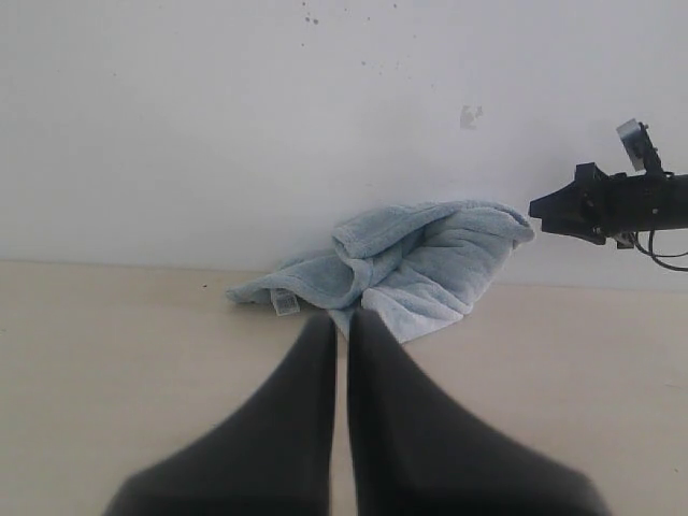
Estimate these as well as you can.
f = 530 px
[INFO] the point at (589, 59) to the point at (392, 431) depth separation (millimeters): 547
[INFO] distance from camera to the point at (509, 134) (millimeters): 645
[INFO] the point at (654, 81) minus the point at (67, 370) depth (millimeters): 170
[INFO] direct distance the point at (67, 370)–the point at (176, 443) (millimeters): 138
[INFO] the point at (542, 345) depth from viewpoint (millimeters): 579
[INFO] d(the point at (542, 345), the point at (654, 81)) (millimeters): 342
